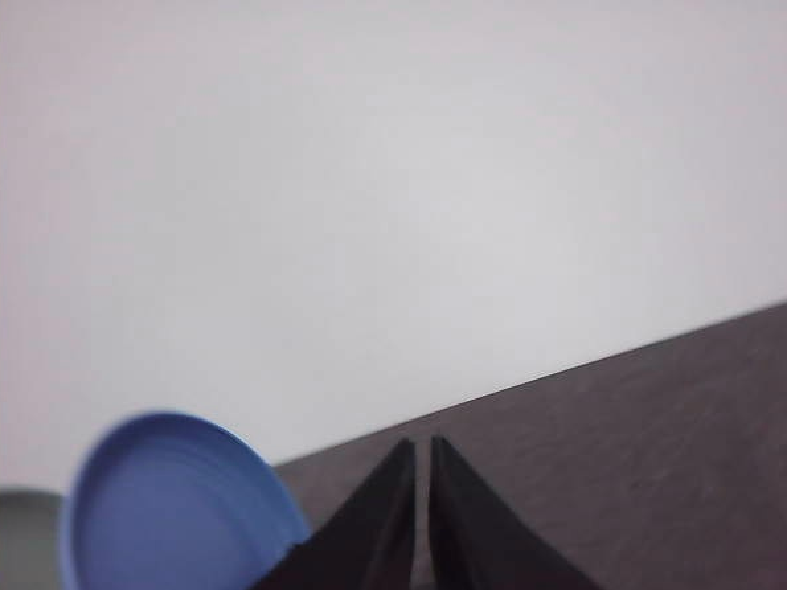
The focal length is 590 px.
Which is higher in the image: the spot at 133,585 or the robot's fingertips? The robot's fingertips.
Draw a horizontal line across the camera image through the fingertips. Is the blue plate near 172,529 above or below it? Below.
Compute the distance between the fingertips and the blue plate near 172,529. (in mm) 309 mm.
